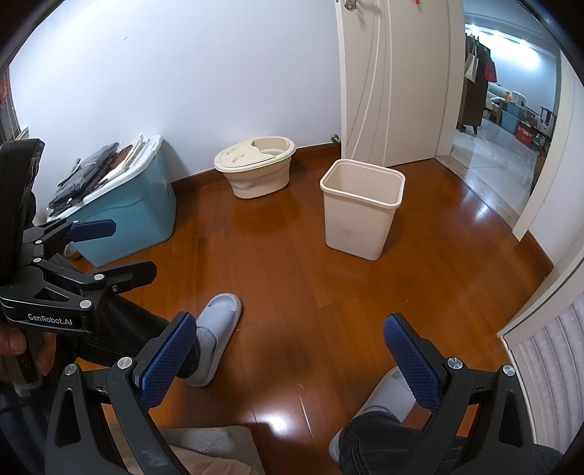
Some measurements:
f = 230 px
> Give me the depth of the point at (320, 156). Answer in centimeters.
Its depth is about 125.7 cm.
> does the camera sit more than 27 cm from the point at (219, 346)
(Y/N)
Y
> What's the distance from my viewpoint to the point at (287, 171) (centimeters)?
Maybe 104.1 cm.
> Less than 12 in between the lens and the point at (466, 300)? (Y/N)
N
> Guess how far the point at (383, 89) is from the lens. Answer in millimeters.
The camera is 787 mm from the point at (383, 89).
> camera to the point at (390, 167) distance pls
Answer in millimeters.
Roughly 1168 mm.
